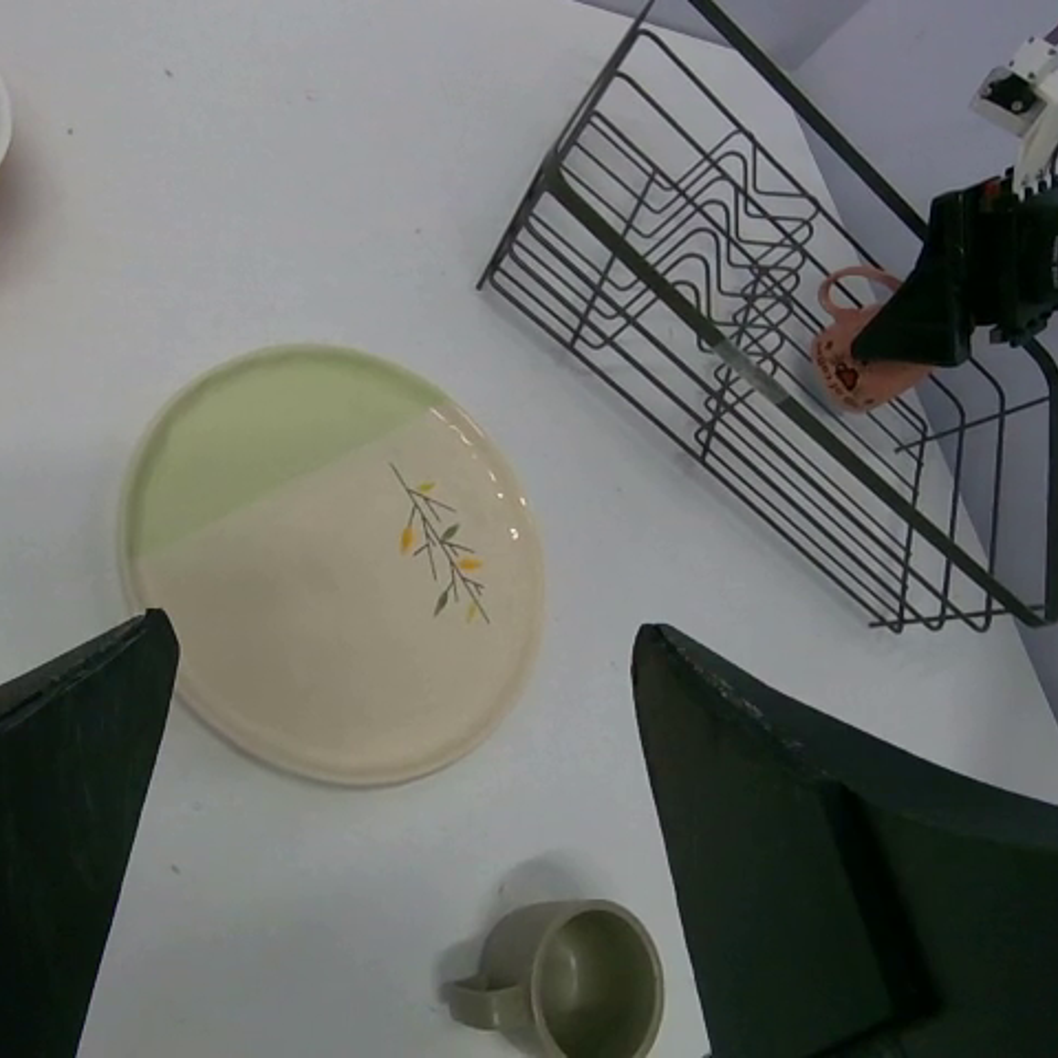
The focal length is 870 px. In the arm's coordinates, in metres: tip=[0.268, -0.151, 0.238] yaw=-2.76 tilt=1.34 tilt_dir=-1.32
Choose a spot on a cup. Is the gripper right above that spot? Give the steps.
Cup: pixel (567, 981)
Spot straight below the gripper: (127, 789)
Gap right in the picture ≈ 0.199 m
Gap up in the picture ≈ -0.068 m
Picture right, in the arm's axes = (cos(yaw), sin(yaw)) = (cos(-2.76), sin(-2.76)) = (-0.928, -0.372)
Picture up, in the arm's axes = (-sin(yaw), cos(yaw)) = (0.372, -0.928)
Move = gap right × picture right + gap up × picture up = 0.199 × (-0.928, -0.372) + (-0.068) × (0.372, -0.928) = (-0.210, -0.011) m
Target = tip + move = (0.268, -0.151) + (-0.210, -0.011) = (0.058, -0.162) m
Length of the move = √((-0.210)² + (-0.011)²) = 0.210 m
Lined up (within 0.02 m)? 0.210 ≥ 0.02, so no
